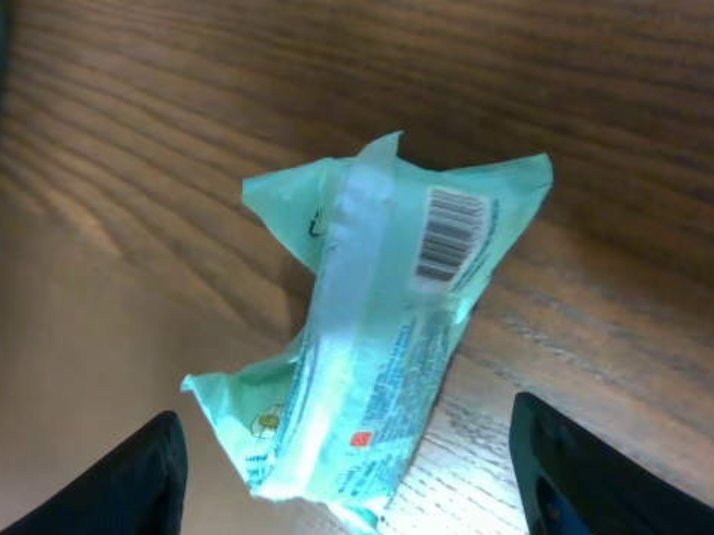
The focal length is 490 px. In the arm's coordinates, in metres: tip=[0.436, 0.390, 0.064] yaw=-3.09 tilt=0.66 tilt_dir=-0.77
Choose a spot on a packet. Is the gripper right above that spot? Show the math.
Packet: pixel (403, 231)
Going straight down, the gripper lands at: (400, 405)
Offset right in the picture ~ 0.004 m
Offset up in the picture ~ 0.044 m
Picture right, in the arm's axes = (cos(yaw), sin(yaw)) = (cos(-3.09), sin(-3.09)) = (-0.999, -0.052)
Picture up, in the arm's axes = (-sin(yaw), cos(yaw)) = (0.052, -0.999)
Move = offset right * picture right + offset up * picture up = 0.004 * (-0.999, -0.052) + 0.044 * (0.052, -0.999) = (-0.002, -0.044) m
New position = tip + move = (0.436, 0.390) + (-0.002, -0.044) = (0.434, 0.346) m
Distance to move = sqrt((-0.002)**2 + (-0.044)**2) = 0.044 m
Lined up (within 0.02 m)? 0.044 >= 0.02, so no
